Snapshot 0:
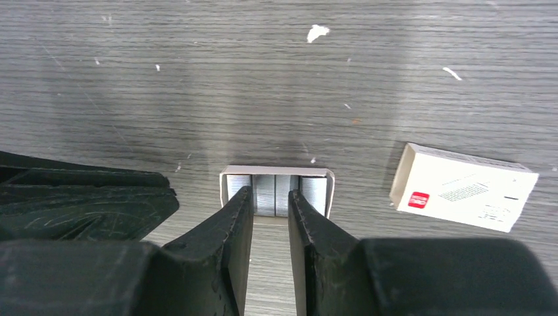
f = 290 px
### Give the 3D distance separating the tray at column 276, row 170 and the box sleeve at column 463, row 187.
approx. 8.9 centimetres

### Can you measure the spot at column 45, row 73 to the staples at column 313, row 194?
approx. 16.3 centimetres

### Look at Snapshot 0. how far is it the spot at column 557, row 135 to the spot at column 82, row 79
approx. 24.2 centimetres

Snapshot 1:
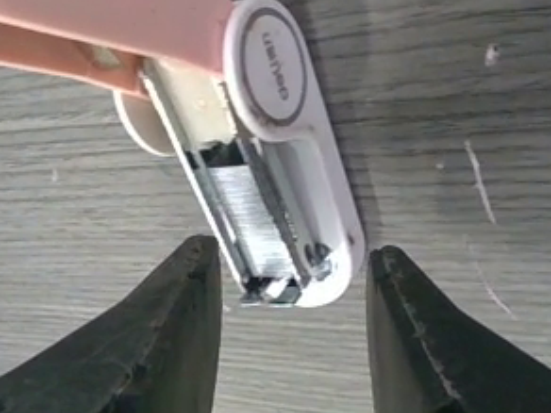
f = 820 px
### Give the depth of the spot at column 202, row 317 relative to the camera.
approx. 12.2 centimetres

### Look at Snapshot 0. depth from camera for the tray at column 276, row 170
approx. 15.2 centimetres

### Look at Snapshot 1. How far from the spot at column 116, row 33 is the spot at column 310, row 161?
approx. 5.4 centimetres

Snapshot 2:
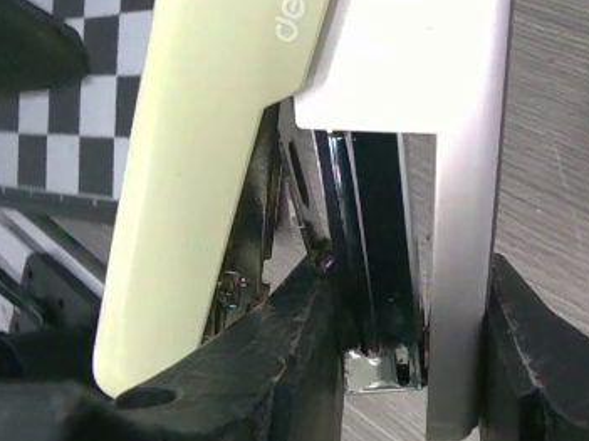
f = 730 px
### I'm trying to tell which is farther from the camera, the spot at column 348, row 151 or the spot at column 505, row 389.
the spot at column 348, row 151

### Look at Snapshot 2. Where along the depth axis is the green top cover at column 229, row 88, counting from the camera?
approx. 9.5 centimetres

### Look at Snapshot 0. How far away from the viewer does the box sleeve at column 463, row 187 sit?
approx. 12.8 centimetres

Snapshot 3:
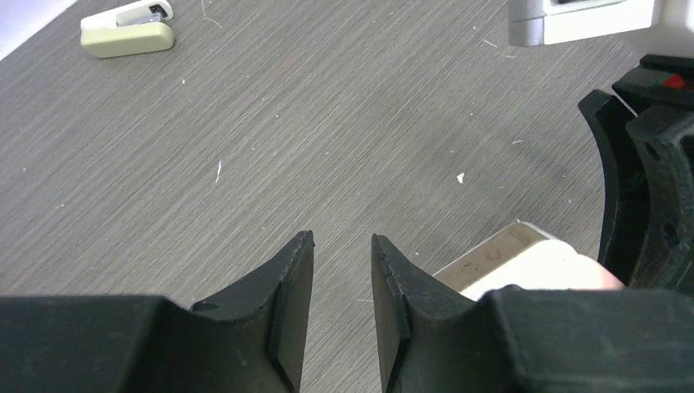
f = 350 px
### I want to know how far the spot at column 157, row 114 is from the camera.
approx. 39.2 centimetres

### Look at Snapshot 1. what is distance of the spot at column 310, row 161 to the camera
approx. 15.5 centimetres

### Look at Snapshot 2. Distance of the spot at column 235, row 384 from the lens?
approx. 8.2 centimetres

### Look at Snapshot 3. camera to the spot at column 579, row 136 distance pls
approx. 32.8 centimetres

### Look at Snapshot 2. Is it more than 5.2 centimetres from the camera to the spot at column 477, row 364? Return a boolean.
true

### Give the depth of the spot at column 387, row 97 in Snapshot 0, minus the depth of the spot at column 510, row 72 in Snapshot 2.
-15.1 centimetres

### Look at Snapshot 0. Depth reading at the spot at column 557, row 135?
approx. 13.2 centimetres

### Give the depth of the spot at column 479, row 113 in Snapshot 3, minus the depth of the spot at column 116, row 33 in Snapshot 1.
23.6 centimetres

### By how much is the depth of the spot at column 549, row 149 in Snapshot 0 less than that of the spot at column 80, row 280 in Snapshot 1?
8.2 centimetres

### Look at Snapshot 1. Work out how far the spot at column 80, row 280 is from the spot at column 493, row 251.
approx. 11.1 centimetres

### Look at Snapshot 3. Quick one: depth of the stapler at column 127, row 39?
approx. 39.8 centimetres

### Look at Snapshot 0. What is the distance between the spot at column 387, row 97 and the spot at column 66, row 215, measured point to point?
approx. 14.9 centimetres

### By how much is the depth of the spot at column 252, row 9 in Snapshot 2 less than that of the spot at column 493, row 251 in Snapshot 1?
6.6 centimetres

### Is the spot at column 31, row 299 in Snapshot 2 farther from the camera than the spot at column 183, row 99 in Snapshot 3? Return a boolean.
true

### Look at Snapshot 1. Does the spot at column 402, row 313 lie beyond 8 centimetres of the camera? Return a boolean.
true

